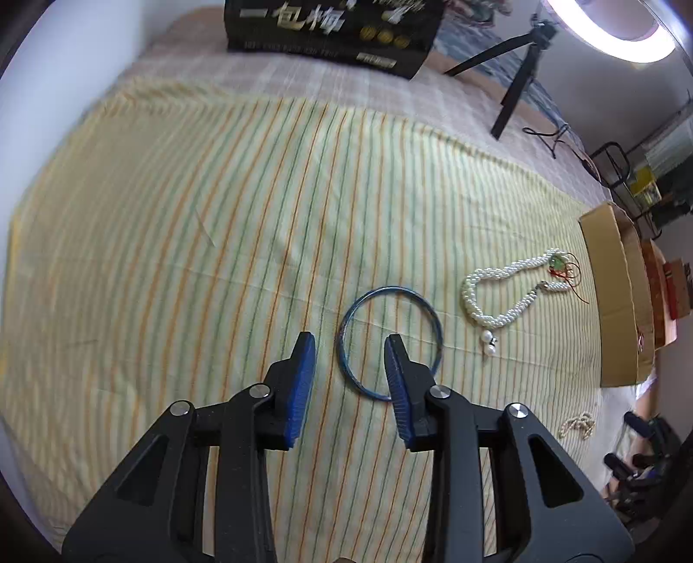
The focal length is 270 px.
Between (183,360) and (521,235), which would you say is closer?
(183,360)

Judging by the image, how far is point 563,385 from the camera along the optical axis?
0.611ft

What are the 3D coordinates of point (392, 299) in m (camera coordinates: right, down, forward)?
(0.028, 0.016, 0.163)

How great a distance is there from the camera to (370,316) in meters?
0.156

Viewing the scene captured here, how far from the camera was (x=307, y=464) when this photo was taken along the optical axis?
4.76 inches

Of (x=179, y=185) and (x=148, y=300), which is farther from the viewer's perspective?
(x=179, y=185)

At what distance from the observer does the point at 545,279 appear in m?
0.214

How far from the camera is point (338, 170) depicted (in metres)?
0.181

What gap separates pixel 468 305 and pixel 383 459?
11.8 cm

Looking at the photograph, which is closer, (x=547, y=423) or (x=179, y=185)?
(x=179, y=185)

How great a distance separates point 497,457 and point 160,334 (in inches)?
6.42

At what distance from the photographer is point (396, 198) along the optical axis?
188 mm

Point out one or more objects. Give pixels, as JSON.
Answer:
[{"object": "ring-light tripod", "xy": [515, 82]}, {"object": "small pearl strand", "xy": [576, 425]}, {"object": "twisted pearl necklace", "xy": [511, 269]}, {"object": "blue bangle", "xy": [390, 289]}, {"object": "cardboard box", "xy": [614, 312]}, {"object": "black printed bag", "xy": [333, 30]}]

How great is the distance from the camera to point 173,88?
0.160 meters

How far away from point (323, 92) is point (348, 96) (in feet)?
0.078

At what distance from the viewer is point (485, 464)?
0.454 ft

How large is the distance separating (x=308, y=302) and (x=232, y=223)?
0.066 m

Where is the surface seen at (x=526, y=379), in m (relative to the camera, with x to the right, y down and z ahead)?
(0.150, 0.089, 0.175)
